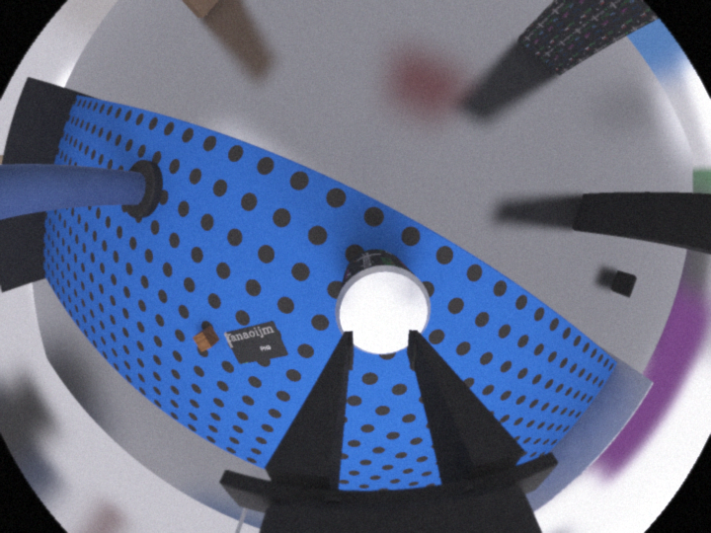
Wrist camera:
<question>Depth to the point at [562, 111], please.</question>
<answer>~97.5 centimeters</answer>
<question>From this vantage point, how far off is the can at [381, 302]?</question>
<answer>~17.7 centimeters</answer>
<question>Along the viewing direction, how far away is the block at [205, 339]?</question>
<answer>~28.2 centimeters</answer>
